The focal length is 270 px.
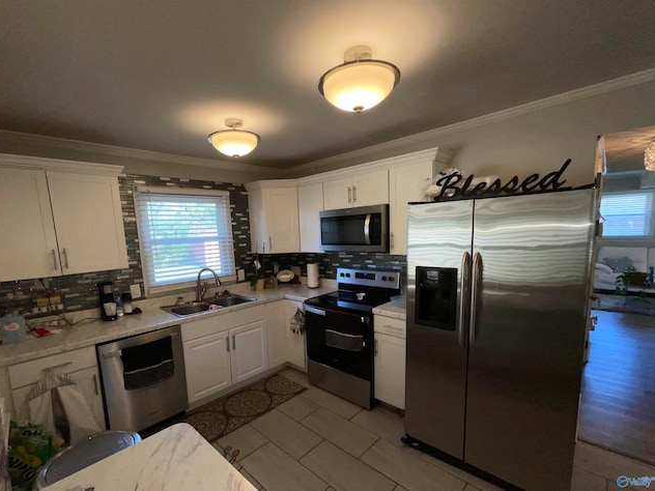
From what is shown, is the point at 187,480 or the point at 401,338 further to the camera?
the point at 401,338

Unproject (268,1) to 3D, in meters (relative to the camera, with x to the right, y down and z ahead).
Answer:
(-0.22, -0.90, 1.02)

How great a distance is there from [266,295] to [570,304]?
2.61 meters

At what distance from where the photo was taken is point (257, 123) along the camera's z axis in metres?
2.19

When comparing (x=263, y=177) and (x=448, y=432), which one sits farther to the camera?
(x=263, y=177)

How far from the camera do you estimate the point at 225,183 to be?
3359mm

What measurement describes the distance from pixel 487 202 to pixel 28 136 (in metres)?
3.38

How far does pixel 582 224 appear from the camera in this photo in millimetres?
1369

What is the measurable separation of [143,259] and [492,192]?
3114mm

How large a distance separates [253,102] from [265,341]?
2.32 metres

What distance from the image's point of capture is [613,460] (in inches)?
73.1

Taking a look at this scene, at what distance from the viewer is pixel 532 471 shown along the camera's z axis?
5.12ft

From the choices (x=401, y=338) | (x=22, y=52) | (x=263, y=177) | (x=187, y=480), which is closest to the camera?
(x=187, y=480)

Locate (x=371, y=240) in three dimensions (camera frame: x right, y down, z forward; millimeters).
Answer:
(415, -44, 2596)

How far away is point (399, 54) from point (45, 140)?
9.13 feet

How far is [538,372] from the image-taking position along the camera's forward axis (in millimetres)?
1516

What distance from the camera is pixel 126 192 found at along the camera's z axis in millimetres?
2650

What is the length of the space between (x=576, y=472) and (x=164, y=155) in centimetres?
423

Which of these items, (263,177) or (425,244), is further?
(263,177)

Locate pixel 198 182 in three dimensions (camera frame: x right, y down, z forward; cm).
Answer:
(-147, -71, 313)

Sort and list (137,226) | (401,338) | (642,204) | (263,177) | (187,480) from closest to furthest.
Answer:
(187,480)
(401,338)
(137,226)
(263,177)
(642,204)

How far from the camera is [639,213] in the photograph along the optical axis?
5753 mm

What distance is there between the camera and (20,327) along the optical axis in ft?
6.41
